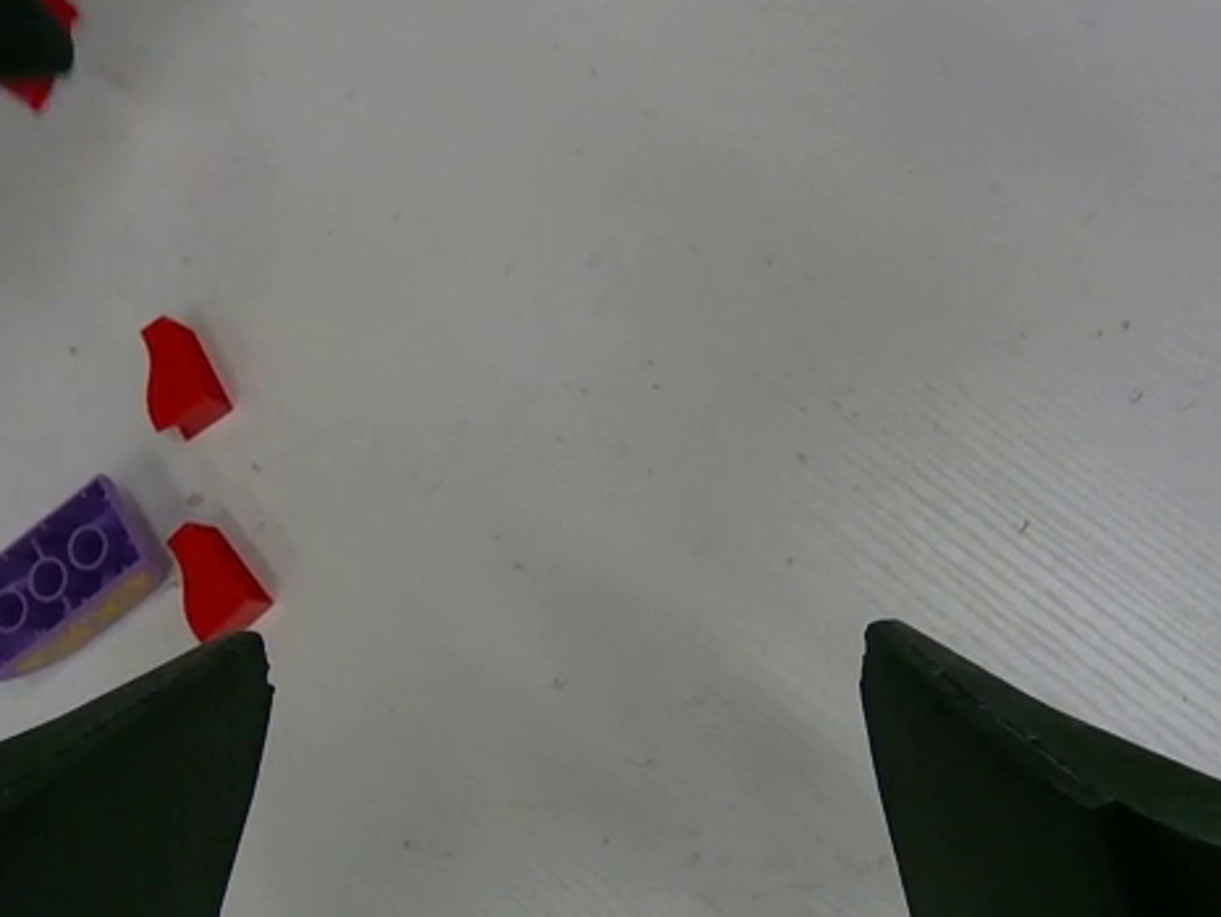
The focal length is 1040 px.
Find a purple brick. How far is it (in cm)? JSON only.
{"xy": [85, 561], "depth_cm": 30.4}
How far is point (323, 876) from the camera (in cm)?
29.7
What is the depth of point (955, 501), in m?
0.27
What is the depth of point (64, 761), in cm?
9.5
